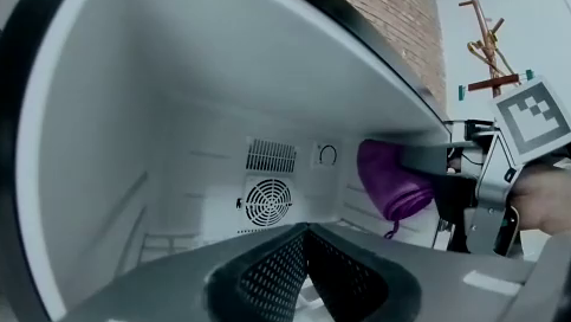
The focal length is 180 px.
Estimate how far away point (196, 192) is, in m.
0.22
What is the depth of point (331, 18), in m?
0.07
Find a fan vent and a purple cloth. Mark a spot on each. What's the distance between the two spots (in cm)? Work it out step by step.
Fan vent: at (268, 200), depth ≈ 28.4 cm
Purple cloth: at (397, 192), depth ≈ 20.3 cm
Gap in the image plane ≈ 17.9 cm
Depth gap = 28.4 − 20.3 = 8.1 cm
Total distance = √(gap in the image plane² + depth gap²) = √(17.9² + 8.1²) = 19.6 cm
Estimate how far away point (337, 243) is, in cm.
8.1
